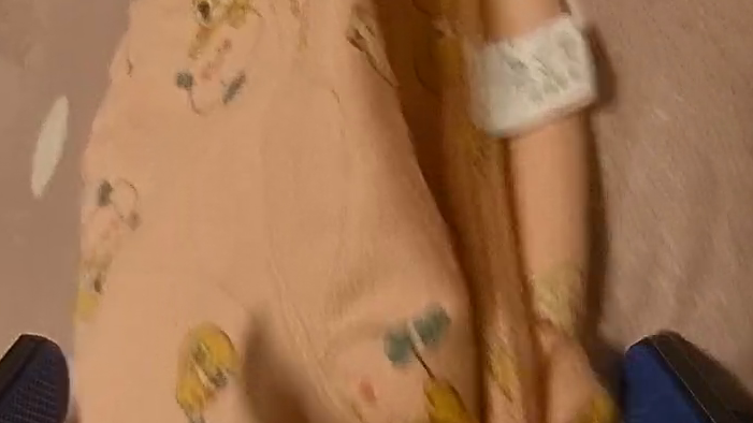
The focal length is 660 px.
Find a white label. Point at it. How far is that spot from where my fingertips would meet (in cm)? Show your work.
Where the fingertips would meet: pixel (354, 335), depth ≈ 12.9 cm
White label: pixel (537, 71), depth ≈ 12.4 cm
Ahead = object depth - fingertip depth = 12.4 - 12.9 = -0.5 cm
Right of the fingertips ≈ 3.5 cm
Down from the fingertips ≈ -5.2 cm
Total distance = √(ahead² + right² + down²) = √((-0.5)² + 3.5² + (-5.2)²) = 6.3 cm
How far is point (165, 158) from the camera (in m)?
0.197
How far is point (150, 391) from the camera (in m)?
0.160
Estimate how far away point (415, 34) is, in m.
0.135
